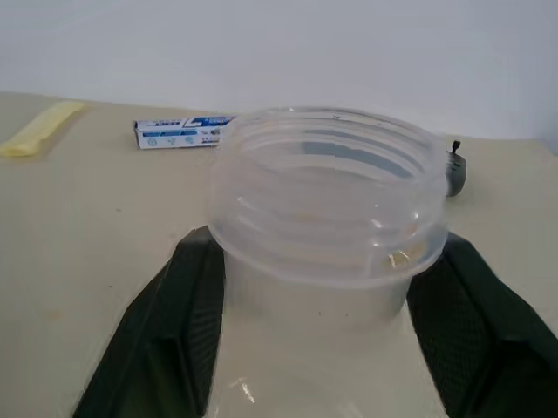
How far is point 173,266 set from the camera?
7.1 cm

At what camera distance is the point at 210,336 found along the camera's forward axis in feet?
0.227

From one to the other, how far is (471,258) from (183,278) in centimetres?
6.0

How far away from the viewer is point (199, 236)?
0.258 feet

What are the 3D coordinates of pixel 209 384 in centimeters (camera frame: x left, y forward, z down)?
(1.4, 7.3, 3.7)

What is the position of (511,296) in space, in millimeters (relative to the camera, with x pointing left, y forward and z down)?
(-45, 65, 17)

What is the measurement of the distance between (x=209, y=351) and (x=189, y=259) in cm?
1.9

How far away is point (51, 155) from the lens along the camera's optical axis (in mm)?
464

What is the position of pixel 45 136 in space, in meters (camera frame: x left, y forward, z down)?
(0.336, 0.504, -0.108)

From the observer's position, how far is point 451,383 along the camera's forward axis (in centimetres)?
7.0

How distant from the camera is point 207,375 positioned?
0.070 m

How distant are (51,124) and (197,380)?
0.601 meters

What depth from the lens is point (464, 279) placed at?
6.8 centimetres

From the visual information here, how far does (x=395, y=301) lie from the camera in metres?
0.080

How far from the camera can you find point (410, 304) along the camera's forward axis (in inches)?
3.20
